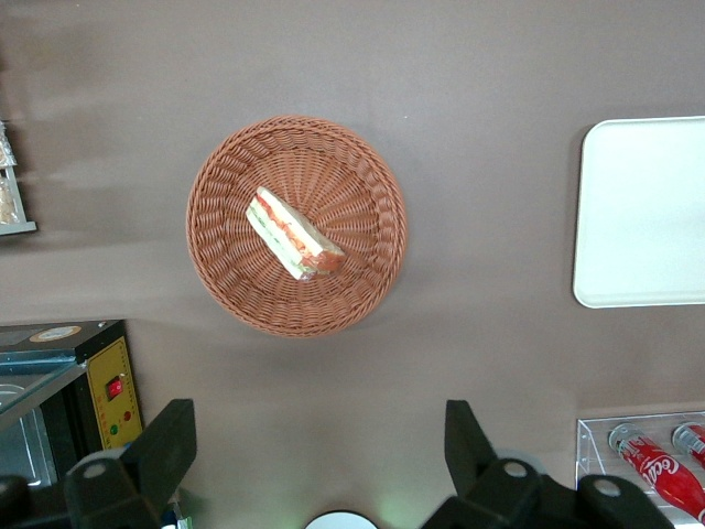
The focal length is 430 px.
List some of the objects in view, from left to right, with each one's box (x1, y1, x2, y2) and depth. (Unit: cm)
- black yellow toaster oven: [0, 320, 142, 487], 53.6 cm
- white rack: [0, 122, 37, 236], 60.7 cm
- clear plastic food package: [0, 176, 20, 224], 60.4 cm
- brown wicker basket: [186, 116, 406, 337], 59.0 cm
- wrapped sandwich: [246, 186, 345, 280], 52.2 cm
- white rectangular tray: [574, 117, 705, 307], 61.2 cm
- red soda bottle: [608, 423, 705, 522], 57.3 cm

